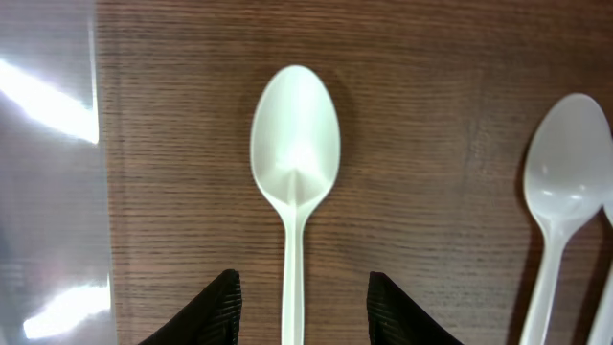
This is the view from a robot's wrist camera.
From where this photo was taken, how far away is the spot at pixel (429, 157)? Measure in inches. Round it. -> 6 inches.
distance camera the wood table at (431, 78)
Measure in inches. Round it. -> 5 inches.
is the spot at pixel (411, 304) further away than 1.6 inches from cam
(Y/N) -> Y.
